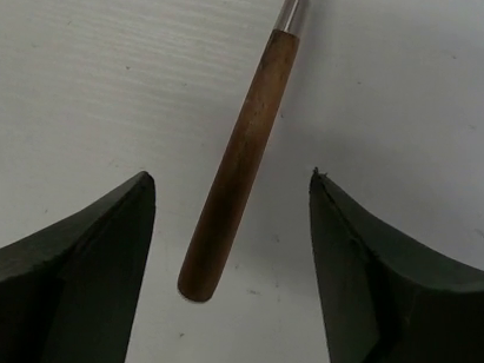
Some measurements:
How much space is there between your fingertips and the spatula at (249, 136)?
0.8 inches
